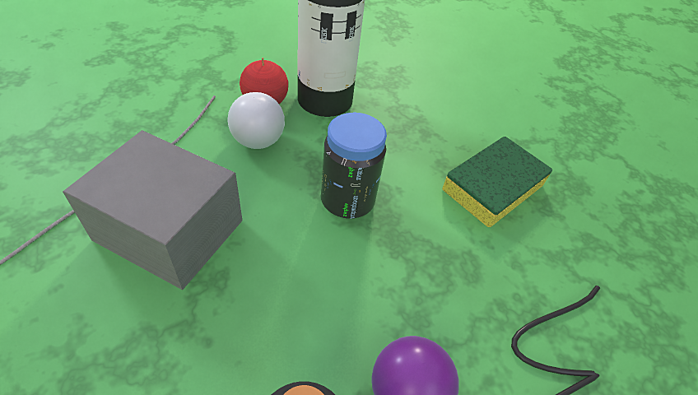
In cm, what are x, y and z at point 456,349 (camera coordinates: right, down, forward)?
(9.6, 13.6, 40.3)

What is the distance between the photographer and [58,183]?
0.482 m

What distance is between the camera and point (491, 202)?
48.4cm

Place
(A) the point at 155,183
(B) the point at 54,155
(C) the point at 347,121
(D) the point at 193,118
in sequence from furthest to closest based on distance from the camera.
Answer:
(D) the point at 193,118 → (B) the point at 54,155 → (C) the point at 347,121 → (A) the point at 155,183

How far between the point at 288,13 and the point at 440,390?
652 millimetres

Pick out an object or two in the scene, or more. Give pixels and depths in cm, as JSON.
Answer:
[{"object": "ball", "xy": [256, 120], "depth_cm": 49.6}, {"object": "sponge", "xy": [495, 180], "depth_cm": 50.5}, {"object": "jar", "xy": [352, 164], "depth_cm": 42.1}]

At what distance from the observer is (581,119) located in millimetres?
643

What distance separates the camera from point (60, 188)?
1.567ft

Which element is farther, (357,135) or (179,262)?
(357,135)

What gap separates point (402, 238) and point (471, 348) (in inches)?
5.10

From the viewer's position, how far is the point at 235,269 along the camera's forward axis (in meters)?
0.434

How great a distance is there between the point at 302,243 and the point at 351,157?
0.356ft

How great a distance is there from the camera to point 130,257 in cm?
41.9

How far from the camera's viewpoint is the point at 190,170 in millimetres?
412

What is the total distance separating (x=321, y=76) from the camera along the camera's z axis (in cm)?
54.7

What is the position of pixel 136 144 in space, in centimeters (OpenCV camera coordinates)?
(-20.2, -5.0, 42.7)

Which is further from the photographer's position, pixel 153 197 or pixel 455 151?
pixel 455 151

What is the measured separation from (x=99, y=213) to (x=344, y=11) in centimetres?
31.7
